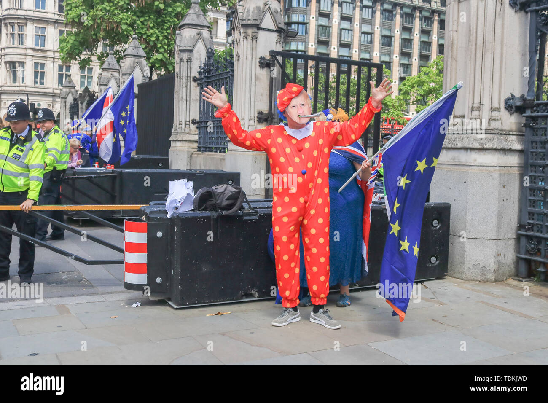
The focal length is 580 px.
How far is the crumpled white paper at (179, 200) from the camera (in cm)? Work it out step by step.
Endpoints: (170, 181), (170, 217)
Real size ≈ 35.5 cm
Size in pixels = 217 − 181 = 36 px
Distance from the camera = focal length × real size ÷ size in pixels = 580 × 35.5 ÷ 36 = 571.9 cm
